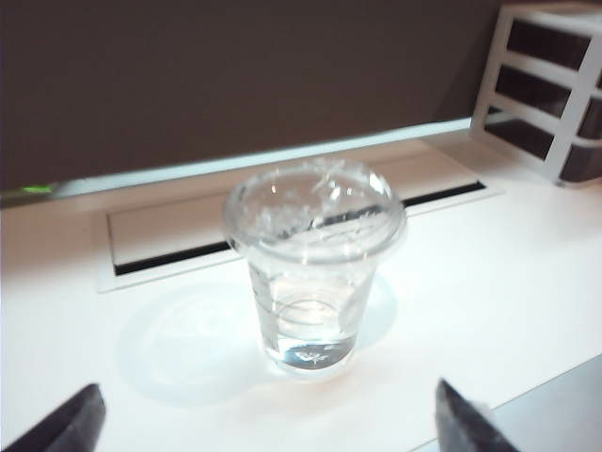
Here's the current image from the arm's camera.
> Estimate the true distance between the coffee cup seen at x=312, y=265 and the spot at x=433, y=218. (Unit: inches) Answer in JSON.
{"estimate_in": 9.8}
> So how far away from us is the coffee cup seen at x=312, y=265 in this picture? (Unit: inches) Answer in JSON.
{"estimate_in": 7.6}
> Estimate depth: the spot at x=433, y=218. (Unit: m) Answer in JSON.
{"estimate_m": 0.411}
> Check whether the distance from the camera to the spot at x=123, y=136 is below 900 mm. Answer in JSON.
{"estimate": true}
